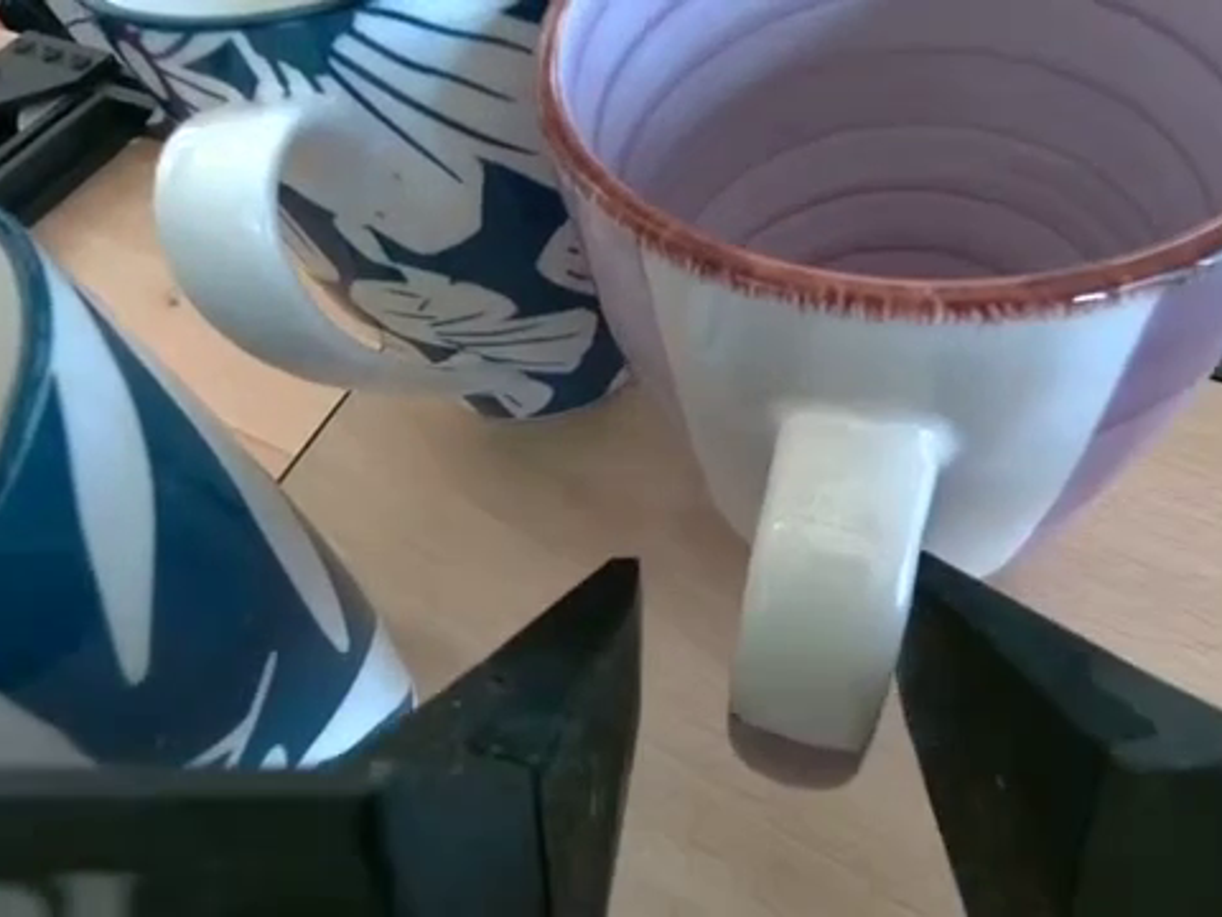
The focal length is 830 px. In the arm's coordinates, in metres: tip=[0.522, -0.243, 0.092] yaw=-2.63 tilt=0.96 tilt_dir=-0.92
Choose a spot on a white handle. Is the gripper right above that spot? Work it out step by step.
White handle: at (856, 462)
Where the gripper would land: (765, 599)
Gap right in the image ≈ 0.012 m
Gap up in the image ≈ -0.001 m
Image right, in the arm's axes = (cos(yaw), sin(yaw)) = (cos(-2.63), sin(-2.63)) = (-0.872, -0.490)
Image up, in the arm's axes = (-sin(yaw), cos(yaw)) = (0.490, -0.872)
Move = gap right × image right + gap up × image up = 0.012 × (-0.872, -0.490) + (-0.001) × (0.490, -0.872) = (-0.011, -0.005) m
New position = tip + move = (0.522, -0.243) + (-0.011, -0.005) = (0.511, -0.248) m
Distance to move = √((-0.011)² + (-0.005)²) = 0.012 m
Lined up (within 0.02 m)? 0.012 < 0.02, so yes
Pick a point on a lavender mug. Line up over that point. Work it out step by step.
Lavender mug: at (935, 205)
Where the gripper would land: (765, 599)
Gap right in the image ≈ 0.032 m
Gap up in the image ≈ 0.068 m
Image right, in the arm's axes = (cos(yaw), sin(yaw)) = (cos(-2.63), sin(-2.63)) = (-0.872, -0.490)
Image up, in the arm's axes = (-sin(yaw), cos(yaw)) = (0.490, -0.872)
Move = gap right × image right + gap up × image up = 0.032 × (-0.872, -0.490) + 0.068 × (0.490, -0.872) = (0.005, -0.075) m
New position = tip + move = (0.522, -0.243) + (0.005, -0.075) = (0.527, -0.318) m
Distance to move = √(0.005² + (-0.075)²) = 0.075 m
Lined up before moving (within 0.02 m)? 0.075 ≥ 0.02, so no
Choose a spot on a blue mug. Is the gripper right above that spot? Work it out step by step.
Blue mug: at (120, 620)
Where the gripper would land: (765, 599)
Gap right in the image ≈ -0.059 m
Gap up in the image ≈ -0.014 m
Image right, in the arm's axes = (cos(yaw), sin(yaw)) = (cos(-2.63), sin(-2.63)) = (-0.872, -0.490)
Image up, in the arm's axes = (-sin(yaw), cos(yaw)) = (0.490, -0.872)
Move = gap right × image right + gap up × image up = -0.059 × (-0.872, -0.490) + (-0.014) × (0.490, -0.872) = (0.045, 0.041) m
New position = tip + move = (0.522, -0.243) + (0.045, 0.041) = (0.567, -0.202) m
Distance to move = √(0.045² + 0.041²) = 0.061 m
Lined up (within 0.02 m)? 0.061 ≥ 0.02, so no
